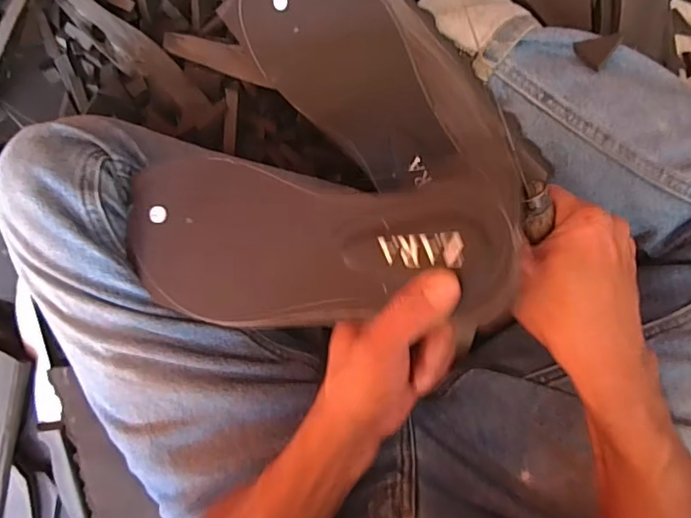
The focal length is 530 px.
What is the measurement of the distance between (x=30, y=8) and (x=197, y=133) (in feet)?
0.503

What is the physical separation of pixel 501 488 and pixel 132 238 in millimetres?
311

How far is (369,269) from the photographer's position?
298 millimetres

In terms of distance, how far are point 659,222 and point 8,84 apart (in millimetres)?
502

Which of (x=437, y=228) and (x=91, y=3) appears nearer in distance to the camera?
(x=437, y=228)

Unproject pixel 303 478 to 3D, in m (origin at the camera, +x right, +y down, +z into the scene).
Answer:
(-0.025, 0.130, 0.313)

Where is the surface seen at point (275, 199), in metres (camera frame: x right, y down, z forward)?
(-0.043, -0.036, 0.318)

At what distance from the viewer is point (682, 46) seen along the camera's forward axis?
1.483 ft

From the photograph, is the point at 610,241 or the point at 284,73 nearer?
the point at 610,241

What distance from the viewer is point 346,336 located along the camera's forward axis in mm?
304

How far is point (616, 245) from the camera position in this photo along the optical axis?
0.287m

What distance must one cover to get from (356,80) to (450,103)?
72mm

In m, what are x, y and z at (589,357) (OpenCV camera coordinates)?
(0.127, 0.051, 0.277)

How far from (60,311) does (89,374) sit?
5.4 cm

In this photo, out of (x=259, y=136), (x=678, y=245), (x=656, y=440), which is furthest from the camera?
(x=259, y=136)

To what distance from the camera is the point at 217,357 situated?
1.219 ft

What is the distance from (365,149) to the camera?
40.3 cm

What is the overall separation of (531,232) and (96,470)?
441 mm

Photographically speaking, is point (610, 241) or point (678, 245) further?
point (678, 245)

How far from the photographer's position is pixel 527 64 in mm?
372

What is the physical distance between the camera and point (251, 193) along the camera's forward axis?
0.324 meters

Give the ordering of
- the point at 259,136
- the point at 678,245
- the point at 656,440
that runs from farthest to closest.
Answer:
the point at 259,136 > the point at 678,245 > the point at 656,440

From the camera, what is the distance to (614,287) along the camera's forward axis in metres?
0.282
